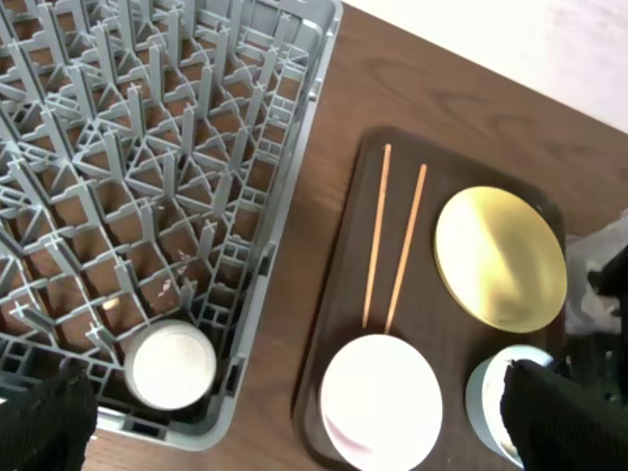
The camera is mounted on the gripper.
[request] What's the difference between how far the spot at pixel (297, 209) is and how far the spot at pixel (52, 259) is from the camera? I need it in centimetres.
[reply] 11.1 centimeters.
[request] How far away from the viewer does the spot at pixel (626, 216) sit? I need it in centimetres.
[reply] 49.6 centimeters.
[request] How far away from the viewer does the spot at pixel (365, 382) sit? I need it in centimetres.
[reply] 41.4 centimeters.
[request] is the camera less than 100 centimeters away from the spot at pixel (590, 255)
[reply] Yes.
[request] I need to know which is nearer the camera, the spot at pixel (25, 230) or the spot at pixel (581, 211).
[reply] The spot at pixel (25, 230).
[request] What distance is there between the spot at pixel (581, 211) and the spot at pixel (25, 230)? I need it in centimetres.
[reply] 69.4 centimeters.
